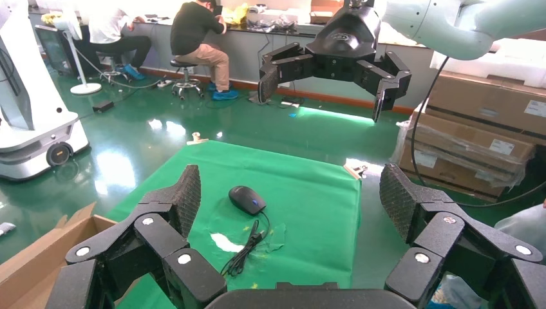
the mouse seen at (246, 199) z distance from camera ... 0.69 m
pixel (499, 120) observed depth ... 1.59 m
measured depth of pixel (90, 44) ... 3.79 m
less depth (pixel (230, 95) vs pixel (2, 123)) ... pixel (2, 123)
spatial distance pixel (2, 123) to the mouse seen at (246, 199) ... 2.41 m
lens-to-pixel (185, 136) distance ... 2.65 m
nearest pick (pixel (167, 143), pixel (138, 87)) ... pixel (167, 143)
